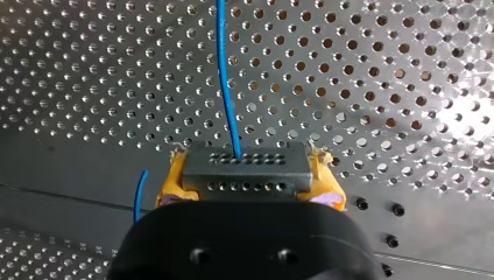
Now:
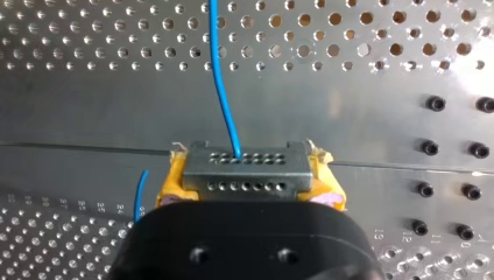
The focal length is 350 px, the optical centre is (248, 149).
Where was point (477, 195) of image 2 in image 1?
[389, 275]
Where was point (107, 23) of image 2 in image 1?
[121, 110]
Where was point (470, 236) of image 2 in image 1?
out of view
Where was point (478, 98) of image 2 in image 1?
[392, 205]
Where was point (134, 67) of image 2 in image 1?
[139, 145]
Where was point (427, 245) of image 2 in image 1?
out of view
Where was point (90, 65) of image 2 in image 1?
[103, 139]
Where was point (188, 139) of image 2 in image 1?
hidden
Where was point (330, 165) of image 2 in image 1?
hidden
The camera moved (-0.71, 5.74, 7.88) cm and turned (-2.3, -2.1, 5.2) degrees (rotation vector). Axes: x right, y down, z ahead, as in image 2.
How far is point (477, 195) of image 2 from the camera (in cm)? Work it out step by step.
In image 1: (389, 275)
Lens distortion: small
With the camera's turn undone = (389, 275) rotated by (2.3, 2.1, -5.2) degrees = (413, 247)
Parallax in x = 413 - 477 = -64 px
Pixels from centre = 413 - 248 = 165 px
Depth = (focal length * move right - pixels from centre * move ahead) / parallax = (350 * (-0.71) - 165 * 7.88) / (-64) = (-248.5 - 1300.2) / (-64) = -1548.7 / (-64) = 24.2 cm
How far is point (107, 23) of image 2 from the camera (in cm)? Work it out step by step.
In image 1: (121, 110)
Lens distortion: small
With the camera's turn undone = (121, 110) rotated by (2.3, 2.1, -5.2) degrees = (131, 107)
Parallax in y = 107 - 23 = 84 px
Pixels from centre = 107 - 149 = -42 px
Depth = (focal length * move down - pixels from centre * move ahead) / parallax = (350 * 5.74 - (-42) * 7.88) / 84 = (2009 - (-330.96)) / 84 = 2339.96 / 84 = 27.9 cm
